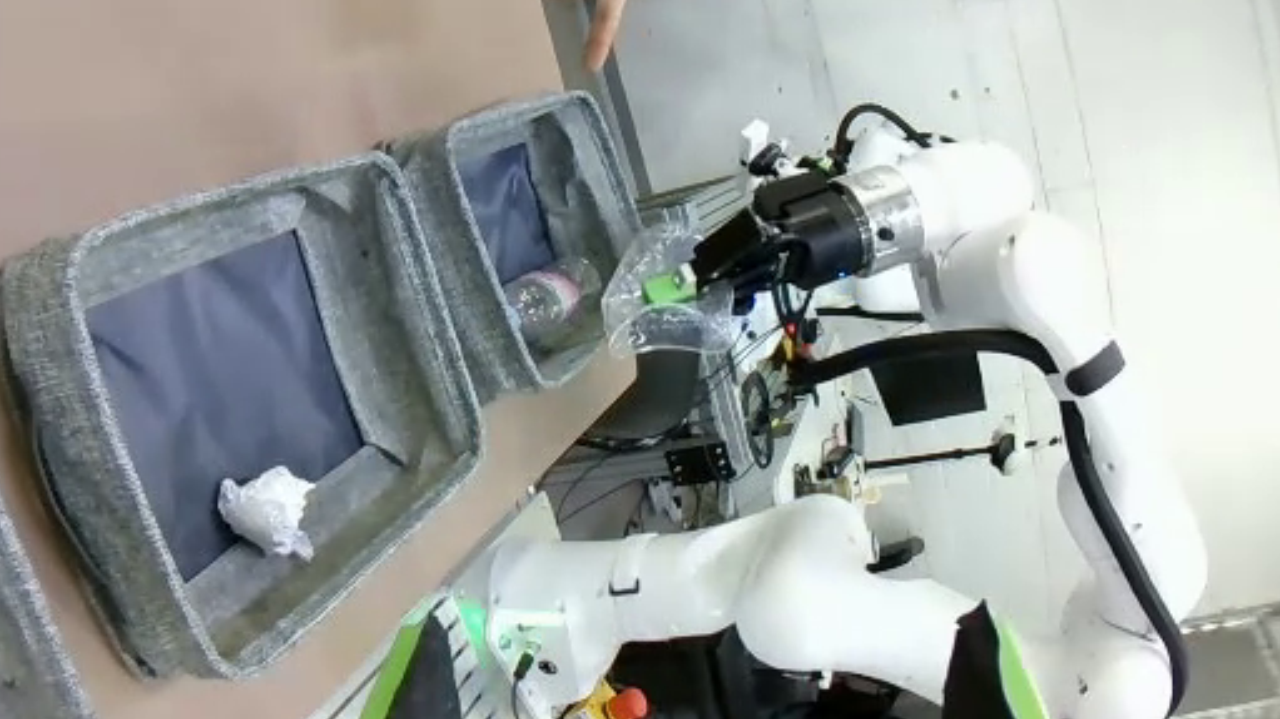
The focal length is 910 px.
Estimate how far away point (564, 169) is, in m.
0.879
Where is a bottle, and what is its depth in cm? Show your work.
Pixel: (549, 294)
Edges: (542, 269), (570, 325)
Apparent size = √((570 - 542)² + (325 - 269)²) = 63 px
Actual size ≈ 5.7 cm
Depth = focal length · actual size / apparent size = 910 · 5.7 / 63 = 82.3 cm
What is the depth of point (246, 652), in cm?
40.4
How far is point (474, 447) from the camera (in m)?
0.614
